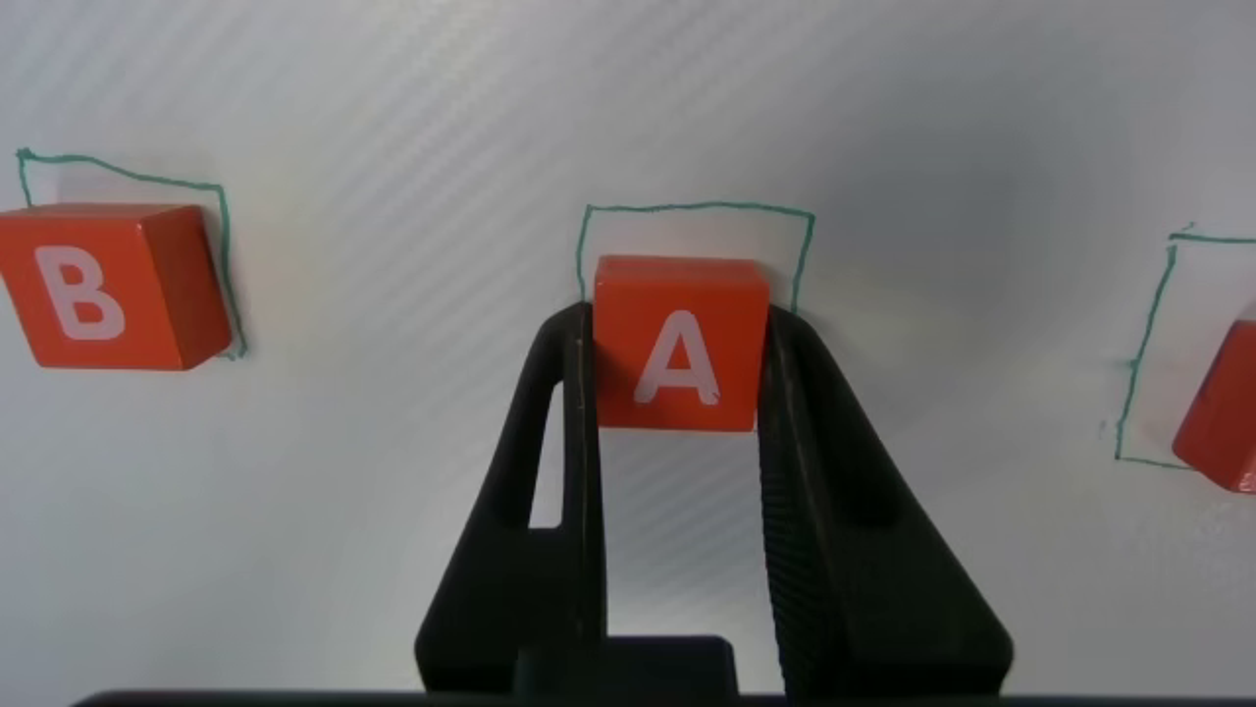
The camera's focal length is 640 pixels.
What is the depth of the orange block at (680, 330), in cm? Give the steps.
True size: about 3.1 cm
Edge pixels: (676, 429), (683, 258)
Size in pixels = sqrt((683 - 676)^2 + (429 - 258)^2) = 171 px
Distance = focal length * true size / size in pixels = 640 * 3.1 / 171 = 11.6 cm
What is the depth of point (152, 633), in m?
0.167
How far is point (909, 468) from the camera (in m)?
0.135
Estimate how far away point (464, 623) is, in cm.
6.9
